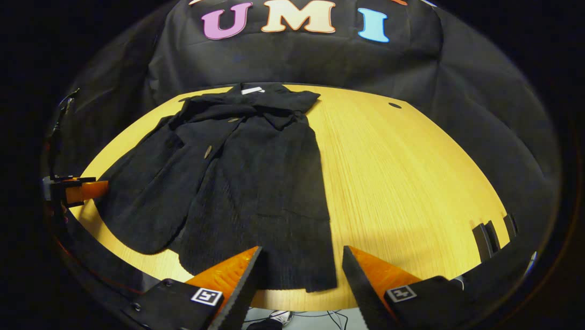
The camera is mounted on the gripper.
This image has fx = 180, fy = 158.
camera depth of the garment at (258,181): 8.3 in
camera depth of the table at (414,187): 8.6 in
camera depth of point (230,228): 6.3 in
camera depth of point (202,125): 12.6 in
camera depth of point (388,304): 1.9 in
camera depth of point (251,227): 6.4 in
